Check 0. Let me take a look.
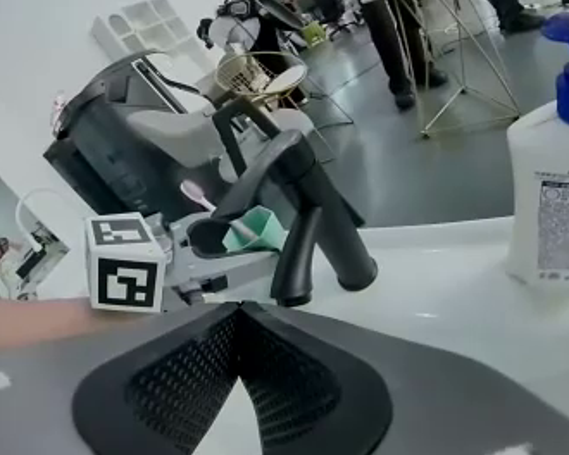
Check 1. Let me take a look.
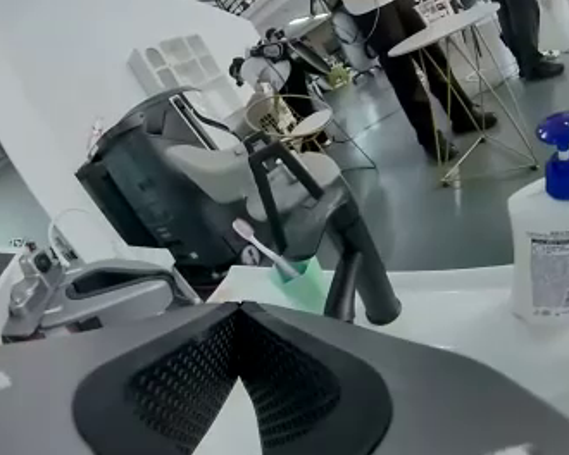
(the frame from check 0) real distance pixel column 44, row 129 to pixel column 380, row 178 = 2.4m
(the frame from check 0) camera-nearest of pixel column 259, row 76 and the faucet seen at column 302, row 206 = the faucet seen at column 302, row 206
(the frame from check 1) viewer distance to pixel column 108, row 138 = 1.0m
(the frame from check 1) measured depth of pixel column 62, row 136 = 1.6m
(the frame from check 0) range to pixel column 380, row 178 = 1.1m
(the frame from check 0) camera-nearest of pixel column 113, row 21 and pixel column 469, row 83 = pixel column 469, row 83
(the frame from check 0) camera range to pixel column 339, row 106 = 1.8m
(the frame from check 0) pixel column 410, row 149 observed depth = 1.1m
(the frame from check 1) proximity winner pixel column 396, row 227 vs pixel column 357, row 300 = pixel column 357, row 300
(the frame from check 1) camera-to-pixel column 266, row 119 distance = 1.7m
